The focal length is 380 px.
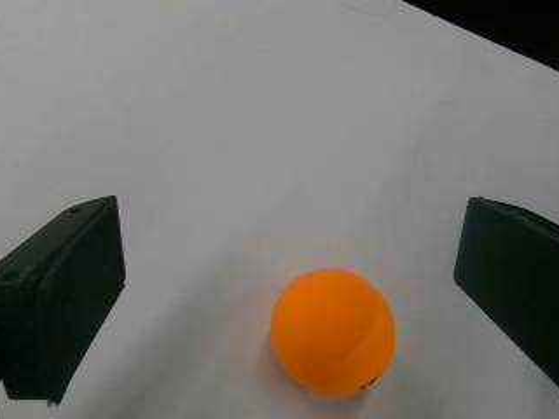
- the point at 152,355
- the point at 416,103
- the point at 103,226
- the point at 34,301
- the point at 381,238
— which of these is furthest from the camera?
the point at 416,103

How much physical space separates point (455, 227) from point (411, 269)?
3.8cm

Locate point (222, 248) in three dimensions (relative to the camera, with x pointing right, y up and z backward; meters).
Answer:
(-0.024, -0.016, -0.157)

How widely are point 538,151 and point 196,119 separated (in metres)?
0.21

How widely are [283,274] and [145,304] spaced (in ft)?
0.18

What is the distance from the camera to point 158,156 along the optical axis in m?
0.17

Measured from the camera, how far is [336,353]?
0.11 metres

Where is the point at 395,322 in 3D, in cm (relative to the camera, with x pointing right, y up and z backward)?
(4.7, -4.6, -15.8)

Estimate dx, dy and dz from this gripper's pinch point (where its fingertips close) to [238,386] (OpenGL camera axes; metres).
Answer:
(-0.015, -0.055, -0.016)

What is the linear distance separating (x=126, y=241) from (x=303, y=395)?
0.09 meters

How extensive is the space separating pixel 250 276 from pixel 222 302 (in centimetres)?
1.6

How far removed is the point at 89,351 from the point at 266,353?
61 millimetres

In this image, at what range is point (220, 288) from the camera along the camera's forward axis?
0.15 meters

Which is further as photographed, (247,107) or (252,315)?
(247,107)

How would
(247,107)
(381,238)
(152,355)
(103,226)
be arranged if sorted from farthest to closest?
1. (247,107)
2. (381,238)
3. (152,355)
4. (103,226)

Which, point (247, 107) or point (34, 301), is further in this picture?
point (247, 107)

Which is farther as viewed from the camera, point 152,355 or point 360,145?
point 360,145

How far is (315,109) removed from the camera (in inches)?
8.61

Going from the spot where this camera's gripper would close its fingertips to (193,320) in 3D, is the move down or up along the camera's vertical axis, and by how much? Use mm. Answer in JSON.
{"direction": "down", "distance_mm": 35}

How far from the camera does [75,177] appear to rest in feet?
0.52

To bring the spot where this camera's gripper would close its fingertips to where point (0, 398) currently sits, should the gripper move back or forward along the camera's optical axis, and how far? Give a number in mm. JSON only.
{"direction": "back", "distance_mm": 18}

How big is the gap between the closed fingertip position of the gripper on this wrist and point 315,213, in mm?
68

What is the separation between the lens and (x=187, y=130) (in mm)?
188

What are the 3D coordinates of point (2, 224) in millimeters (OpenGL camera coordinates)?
(-109, -6, -139)

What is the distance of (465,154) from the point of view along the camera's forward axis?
0.740 feet

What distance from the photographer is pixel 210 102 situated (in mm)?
202

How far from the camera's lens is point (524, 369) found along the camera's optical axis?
0.16 metres
